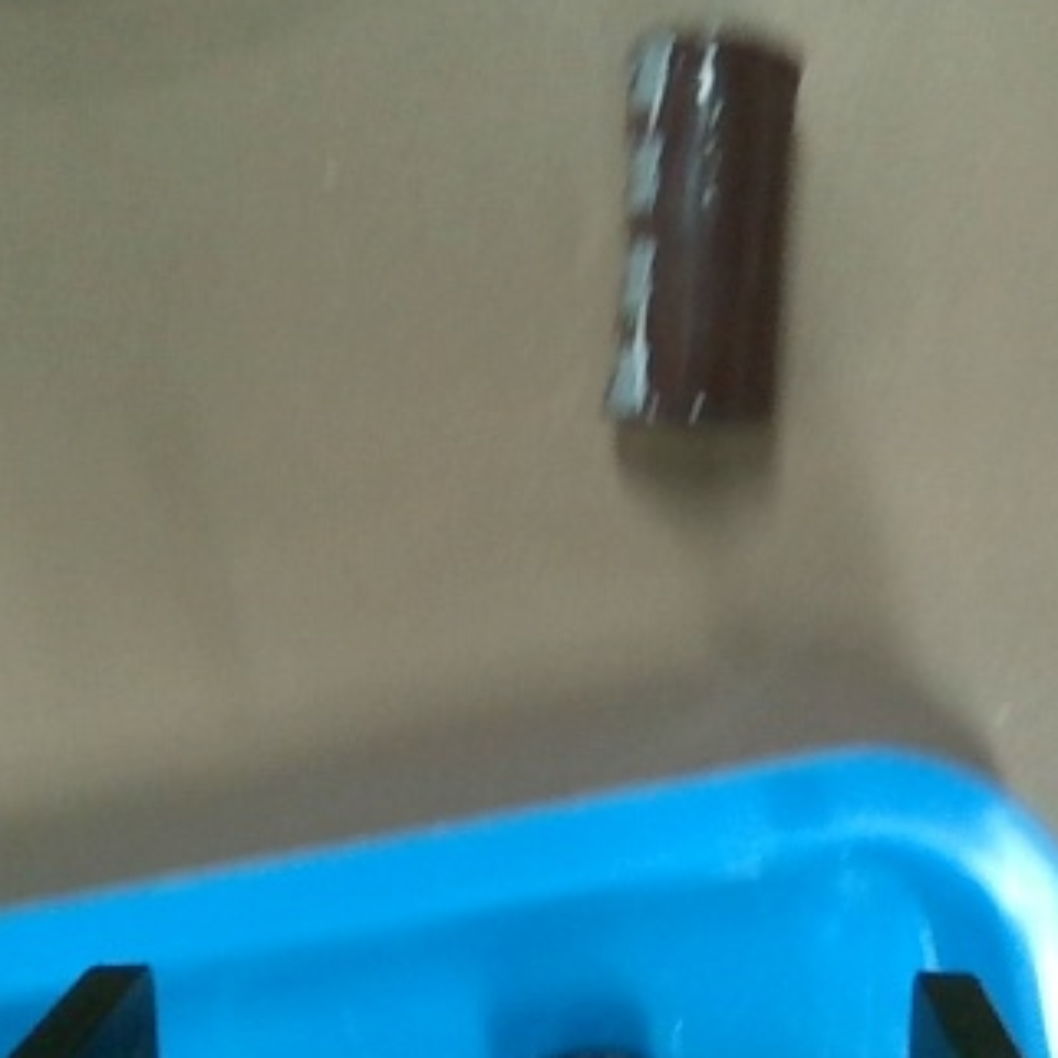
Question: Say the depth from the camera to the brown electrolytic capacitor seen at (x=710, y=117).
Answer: 20.1 centimeters

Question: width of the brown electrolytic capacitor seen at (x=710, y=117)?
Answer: 2.5 centimeters

